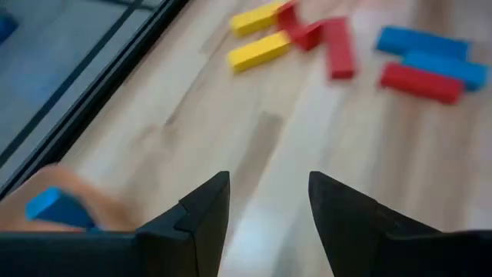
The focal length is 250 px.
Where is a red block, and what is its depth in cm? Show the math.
Pixel: (431, 85)
Endpoints: (419, 96), (426, 71)
Size in the image = sqrt((426 - 419)^2 + (96 - 71)^2) = 26 px
Real size ≈ 2.7 cm
Distance from the camera = focal length * real size / size in the image = 250 * 2.7 / 26 = 26.0 cm
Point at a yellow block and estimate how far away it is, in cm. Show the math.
Pixel: (267, 48)
Endpoints: (229, 63), (288, 40)
Size in the image = sqrt((288 - 229)^2 + (63 - 40)^2) = 63 px
Real size ≈ 7.8 cm
Distance from the camera = focal length * real size / size in the image = 250 * 7.8 / 63 = 31.0 cm
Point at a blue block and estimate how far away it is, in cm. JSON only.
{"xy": [400, 41], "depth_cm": 28.2}
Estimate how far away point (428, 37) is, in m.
0.280
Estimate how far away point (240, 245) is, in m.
0.224
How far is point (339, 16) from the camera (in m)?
0.334
